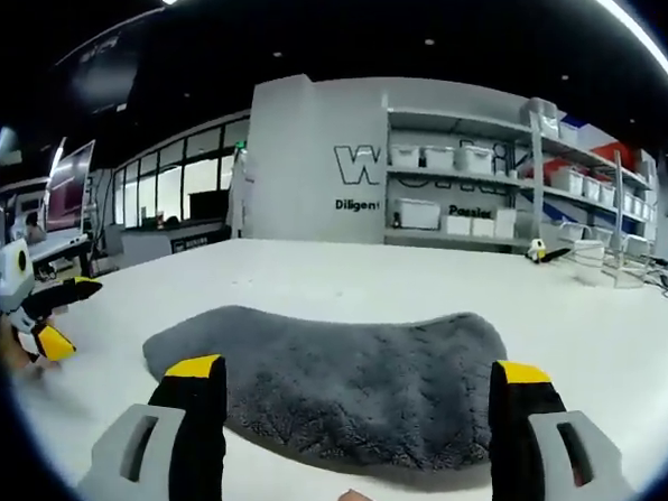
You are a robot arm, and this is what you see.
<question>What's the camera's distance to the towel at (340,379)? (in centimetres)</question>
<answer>About 16.8 centimetres</answer>
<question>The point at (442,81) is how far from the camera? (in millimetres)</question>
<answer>About 2117 millimetres</answer>
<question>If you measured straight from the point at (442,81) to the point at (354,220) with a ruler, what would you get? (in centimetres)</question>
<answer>About 209.6 centimetres</answer>
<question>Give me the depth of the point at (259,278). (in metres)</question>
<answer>About 0.517 metres</answer>
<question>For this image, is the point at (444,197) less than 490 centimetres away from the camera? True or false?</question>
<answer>True</answer>
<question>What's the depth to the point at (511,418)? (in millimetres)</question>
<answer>About 55 millimetres</answer>
